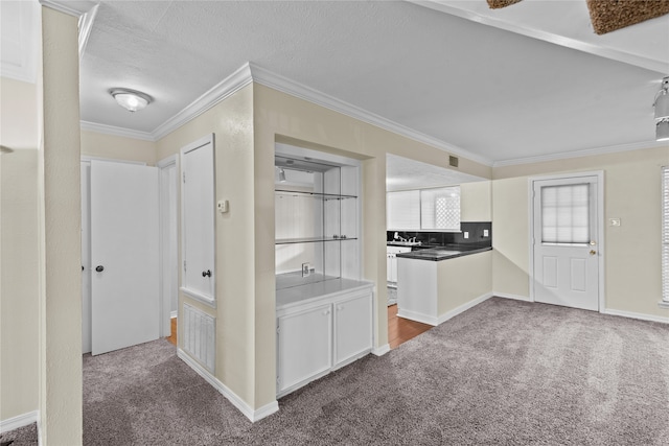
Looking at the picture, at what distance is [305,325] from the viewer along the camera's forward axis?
2609 millimetres

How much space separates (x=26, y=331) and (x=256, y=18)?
2593 mm

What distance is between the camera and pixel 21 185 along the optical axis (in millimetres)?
2191

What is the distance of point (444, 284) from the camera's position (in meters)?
4.33

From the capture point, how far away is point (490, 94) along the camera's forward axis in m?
2.64

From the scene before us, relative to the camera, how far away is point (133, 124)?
3.36 metres

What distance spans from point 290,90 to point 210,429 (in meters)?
2.46

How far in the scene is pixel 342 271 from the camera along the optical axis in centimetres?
343

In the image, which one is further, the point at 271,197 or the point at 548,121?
the point at 548,121

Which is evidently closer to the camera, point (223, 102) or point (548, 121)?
point (223, 102)

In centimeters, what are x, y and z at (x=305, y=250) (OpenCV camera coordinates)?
(-29, 27, 318)

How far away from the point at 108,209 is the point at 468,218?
216 inches

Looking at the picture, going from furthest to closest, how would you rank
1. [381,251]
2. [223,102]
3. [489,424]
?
[381,251], [223,102], [489,424]

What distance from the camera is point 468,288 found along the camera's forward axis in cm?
493

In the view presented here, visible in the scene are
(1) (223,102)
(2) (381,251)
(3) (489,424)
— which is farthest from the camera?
(2) (381,251)

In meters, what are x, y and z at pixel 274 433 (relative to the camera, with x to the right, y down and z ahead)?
(-0.39, 1.37, 2.06)

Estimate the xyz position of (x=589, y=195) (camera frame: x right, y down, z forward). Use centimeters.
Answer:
(381, -41, 475)

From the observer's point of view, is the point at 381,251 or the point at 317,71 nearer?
the point at 317,71

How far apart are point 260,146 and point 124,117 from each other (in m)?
1.83

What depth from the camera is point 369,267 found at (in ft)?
10.7

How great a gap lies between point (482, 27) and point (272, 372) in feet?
8.43

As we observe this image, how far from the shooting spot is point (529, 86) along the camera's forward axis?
2.47 meters

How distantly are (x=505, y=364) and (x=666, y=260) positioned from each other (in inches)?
121
